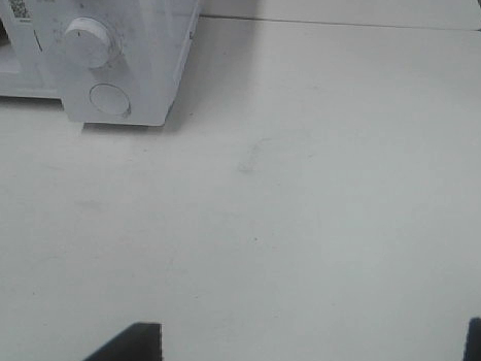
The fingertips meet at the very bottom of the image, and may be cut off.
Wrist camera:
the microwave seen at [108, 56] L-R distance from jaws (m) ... 0.16 left
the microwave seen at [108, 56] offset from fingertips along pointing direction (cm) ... 36
